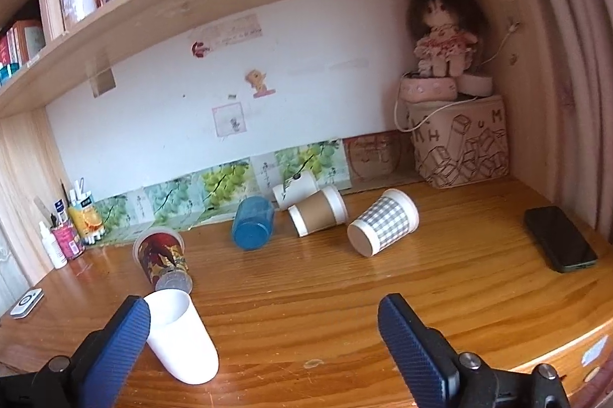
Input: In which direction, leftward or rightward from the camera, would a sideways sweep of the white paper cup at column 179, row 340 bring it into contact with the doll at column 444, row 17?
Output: rightward
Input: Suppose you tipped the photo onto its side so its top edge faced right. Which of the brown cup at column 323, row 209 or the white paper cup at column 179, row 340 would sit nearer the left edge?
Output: the white paper cup
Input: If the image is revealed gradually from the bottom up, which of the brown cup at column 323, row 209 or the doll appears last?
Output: the doll
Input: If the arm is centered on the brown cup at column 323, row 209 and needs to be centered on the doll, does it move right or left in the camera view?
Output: right
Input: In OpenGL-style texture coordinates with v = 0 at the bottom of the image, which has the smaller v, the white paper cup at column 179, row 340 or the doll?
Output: the white paper cup
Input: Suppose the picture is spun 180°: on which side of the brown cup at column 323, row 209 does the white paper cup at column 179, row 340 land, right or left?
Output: right
